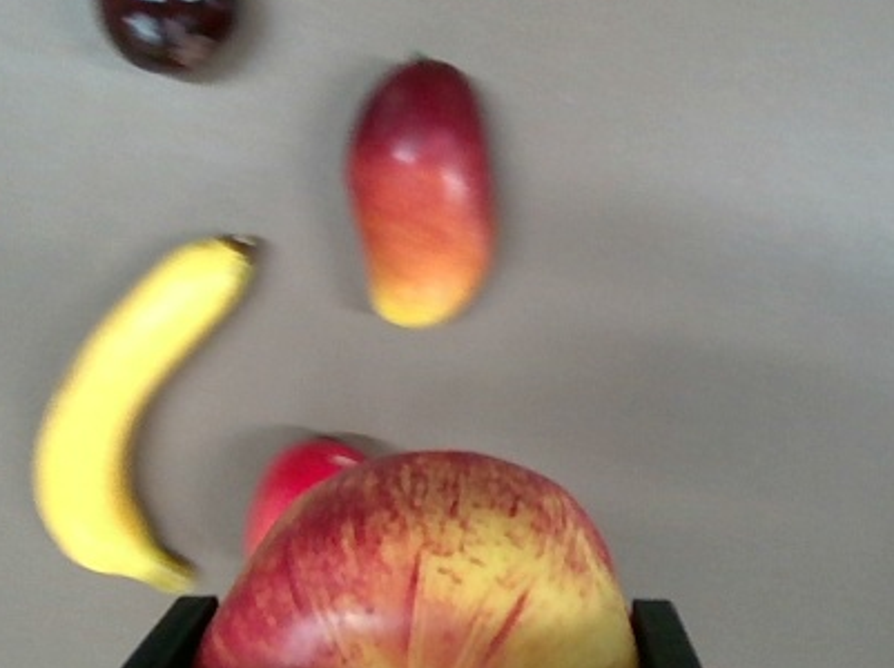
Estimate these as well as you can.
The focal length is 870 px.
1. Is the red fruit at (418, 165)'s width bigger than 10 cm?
no
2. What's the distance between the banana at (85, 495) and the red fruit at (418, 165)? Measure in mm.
226 mm
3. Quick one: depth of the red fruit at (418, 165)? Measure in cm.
37.4 cm
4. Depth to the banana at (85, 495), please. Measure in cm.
41.5 cm
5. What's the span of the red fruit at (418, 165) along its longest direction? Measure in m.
0.115 m
